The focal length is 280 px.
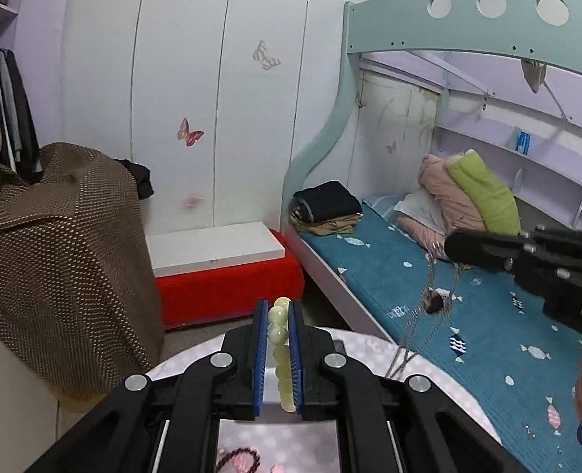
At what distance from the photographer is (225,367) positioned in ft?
0.238

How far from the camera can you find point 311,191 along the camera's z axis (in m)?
1.383

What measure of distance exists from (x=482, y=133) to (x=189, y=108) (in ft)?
5.664

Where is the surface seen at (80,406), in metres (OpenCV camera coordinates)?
(-0.767, 0.630, 0.641)

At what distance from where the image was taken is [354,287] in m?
1.022

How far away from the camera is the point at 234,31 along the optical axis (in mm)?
970

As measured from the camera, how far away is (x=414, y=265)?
1.172 metres

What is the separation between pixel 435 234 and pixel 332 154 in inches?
27.56

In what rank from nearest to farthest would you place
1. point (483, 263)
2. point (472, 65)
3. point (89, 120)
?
point (483, 263) → point (89, 120) → point (472, 65)

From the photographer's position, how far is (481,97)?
132.1cm

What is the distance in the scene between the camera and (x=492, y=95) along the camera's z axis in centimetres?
123.0

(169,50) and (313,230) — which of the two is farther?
(313,230)

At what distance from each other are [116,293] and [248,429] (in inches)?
17.74

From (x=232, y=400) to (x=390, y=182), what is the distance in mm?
1868

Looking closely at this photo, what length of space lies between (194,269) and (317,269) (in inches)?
21.11

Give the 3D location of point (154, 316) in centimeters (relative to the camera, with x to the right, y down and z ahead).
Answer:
(-49.5, 29.1, 88.6)

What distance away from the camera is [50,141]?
2.554ft

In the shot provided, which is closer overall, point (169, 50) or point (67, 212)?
point (67, 212)

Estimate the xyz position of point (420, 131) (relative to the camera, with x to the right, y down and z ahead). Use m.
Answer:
(0.900, -0.721, 1.663)

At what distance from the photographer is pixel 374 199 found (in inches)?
66.22

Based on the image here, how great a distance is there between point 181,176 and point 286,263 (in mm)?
639

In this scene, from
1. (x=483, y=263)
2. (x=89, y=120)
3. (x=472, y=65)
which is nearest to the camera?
(x=483, y=263)

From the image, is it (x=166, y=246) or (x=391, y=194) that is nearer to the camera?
(x=166, y=246)
